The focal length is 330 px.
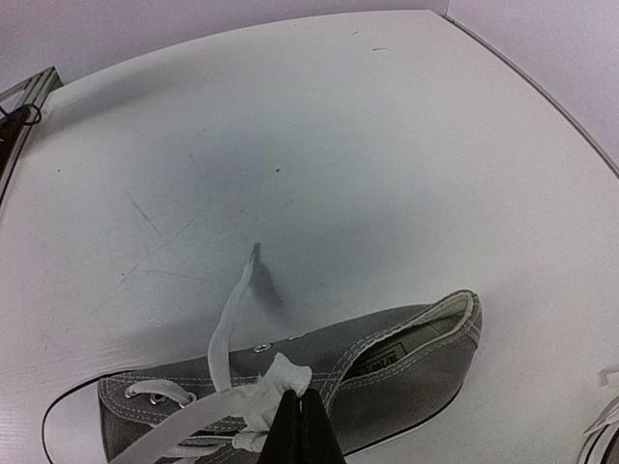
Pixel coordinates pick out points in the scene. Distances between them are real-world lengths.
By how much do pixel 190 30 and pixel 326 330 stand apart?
519 mm

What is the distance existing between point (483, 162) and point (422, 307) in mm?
196

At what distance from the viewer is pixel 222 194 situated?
265 mm

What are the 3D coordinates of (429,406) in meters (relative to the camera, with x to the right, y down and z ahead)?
(0.063, 0.086, 0.141)

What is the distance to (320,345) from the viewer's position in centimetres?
14.7

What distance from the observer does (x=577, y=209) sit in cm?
24.1

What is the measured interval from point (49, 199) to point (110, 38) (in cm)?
31.6

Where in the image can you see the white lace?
(274, 386)

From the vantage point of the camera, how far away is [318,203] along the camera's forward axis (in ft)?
0.838

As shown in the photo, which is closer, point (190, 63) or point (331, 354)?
point (331, 354)

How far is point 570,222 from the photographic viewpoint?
0.234 m

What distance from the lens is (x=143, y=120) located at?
33.5 centimetres

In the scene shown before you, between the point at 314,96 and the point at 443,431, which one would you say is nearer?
the point at 443,431

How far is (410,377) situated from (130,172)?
11.47 inches

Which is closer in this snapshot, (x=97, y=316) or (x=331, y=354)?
(x=331, y=354)

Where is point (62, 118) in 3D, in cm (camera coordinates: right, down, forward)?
(-33.7, -16.1, 36.7)

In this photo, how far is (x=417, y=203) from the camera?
0.252 m

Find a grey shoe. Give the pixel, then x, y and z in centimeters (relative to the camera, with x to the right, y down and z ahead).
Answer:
[396,382], at (4.4, 7.1, 14.3)

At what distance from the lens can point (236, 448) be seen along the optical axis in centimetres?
12.3
